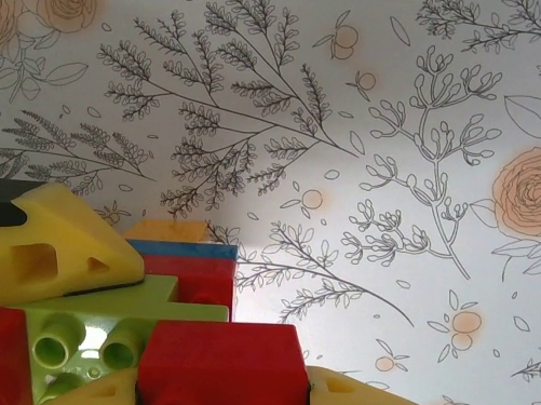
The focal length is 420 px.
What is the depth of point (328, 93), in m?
0.181
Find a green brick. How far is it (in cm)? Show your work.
Location: (84, 337)
Edges: (29, 354), (227, 308)
Size in the image = √((227 − 29)² + (354 − 308)²) = 203 px
Real size ≈ 4.7 cm
Depth = focal length × real size / size in the image = 420 × 4.7 / 203 = 9.7 cm
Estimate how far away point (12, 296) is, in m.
0.100
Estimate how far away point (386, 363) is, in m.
0.205
